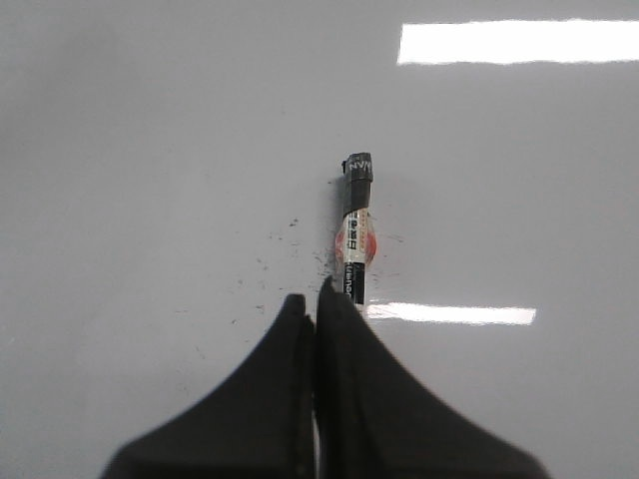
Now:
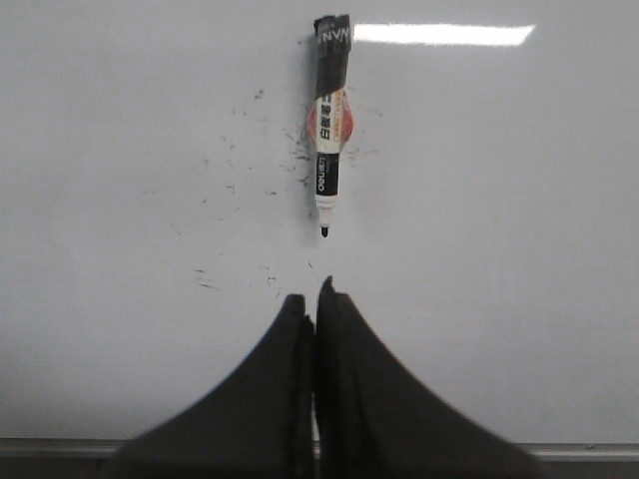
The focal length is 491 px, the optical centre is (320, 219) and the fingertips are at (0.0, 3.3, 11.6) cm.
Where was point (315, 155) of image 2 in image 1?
[342, 270]
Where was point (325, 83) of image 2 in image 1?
[352, 201]
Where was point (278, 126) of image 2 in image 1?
[308, 250]
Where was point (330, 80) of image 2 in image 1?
[356, 199]
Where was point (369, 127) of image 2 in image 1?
[392, 252]
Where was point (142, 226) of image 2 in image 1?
[168, 346]
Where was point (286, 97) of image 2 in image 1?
[317, 225]
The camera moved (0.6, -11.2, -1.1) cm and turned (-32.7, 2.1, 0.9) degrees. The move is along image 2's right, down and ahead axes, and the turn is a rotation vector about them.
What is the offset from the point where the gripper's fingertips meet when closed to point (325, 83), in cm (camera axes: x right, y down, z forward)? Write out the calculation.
Match in image 1: (352, 201)
Lens distortion: small
With the camera's turn undone = (352, 201) rotated by (32.7, -2.1, -0.9) degrees = (335, -122)
Shift in y = -122 − 83 = -205 px
Pixels from centre = -122 − 219 = -341 px
Depth = (focal length × move down − pixels from centre × move ahead) ÷ shift = (491 × (-11.2) − (-341) × (-1.1)) ÷ (-205) = (-5499.2 − 375.1) ÷ (-205) = -5874.3 ÷ (-205) = 28.7 cm
Right of the camera = (x − centre x) × depth ÷ focal length = (325 − 320) × 28.7 ÷ 491 = 0.3 cm
Down from the camera = (y − centre y) × depth ÷ focal length = (83 − 219) × 28.7 ÷ 491 = -7.9 cm
From the fingertips = (right, down, depth) − fingertips = (0.3, -7.9, 28.7) − (0.0, 3.3, 11.6) = (0.3, -11.2, 17.1) cm
If I closed now, would that point be between the fingertips? no
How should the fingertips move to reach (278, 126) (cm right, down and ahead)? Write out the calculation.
Match in image 1: (308, 250)
Lens distortion: small
With the camera's turn undone = (308, 250) rotated by (32.7, -2.1, -0.9) degrees = (285, -54)
Shift in y = -54 − 126 = -180 px
Pixels from centre = -54 − 219 = -273 px
Depth = (focal length × move down − pixels from centre × move ahead) ÷ shift = (491 × (-11.2) − (-273) × (-1.1)) ÷ (-180) = (-5499.2 − 300.3) ÷ (-180) = -5799.5 ÷ (-180) = 32.2 cm
Right of the camera = (x − centre x) × depth ÷ focal length = (278 − 320) × 32.2 ÷ 491 = -2.8 cm
Down from the camera = (y − centre y) × depth ÷ focal length = (126 − 219) × 32.2 ÷ 491 = -6.1 cm
From the fingertips = (right, down, depth) − fingertips = (-2.8, -6.1, 32.2) − (0.0, 3.3, 11.6) = (-2.8, -9.4, 20.6) cm
If I closed now, would that point be between the fingertips? no
